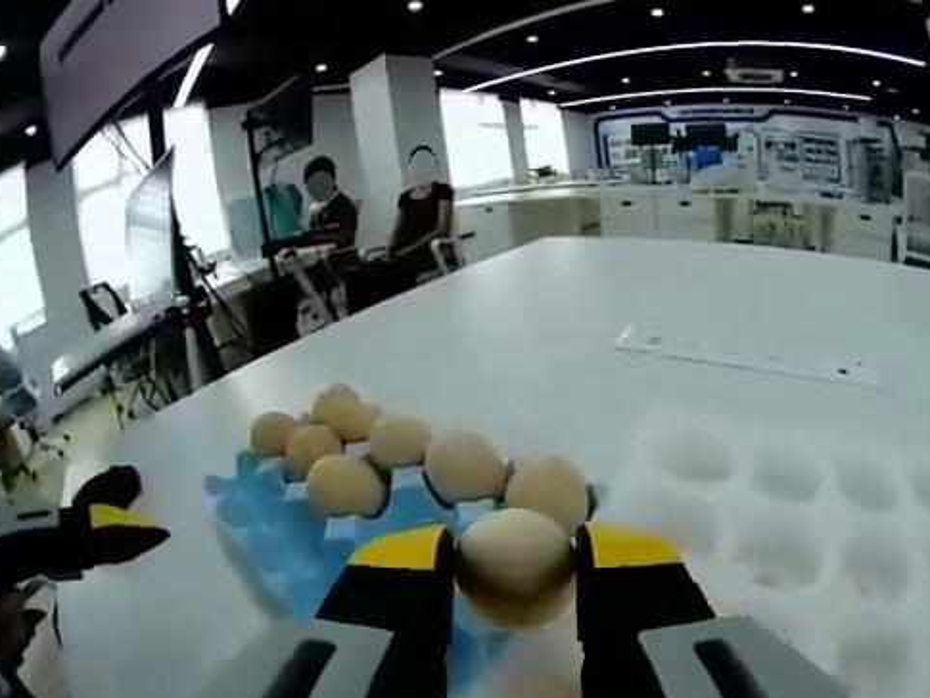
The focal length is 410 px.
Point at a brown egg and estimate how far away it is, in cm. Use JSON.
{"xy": [463, 465], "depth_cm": 20.2}
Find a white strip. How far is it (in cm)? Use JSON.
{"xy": [689, 45], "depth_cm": 374.8}
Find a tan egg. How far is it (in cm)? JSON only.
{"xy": [549, 486], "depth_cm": 18.2}
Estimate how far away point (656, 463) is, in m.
0.202
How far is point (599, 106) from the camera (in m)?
5.951
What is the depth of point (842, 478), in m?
0.154
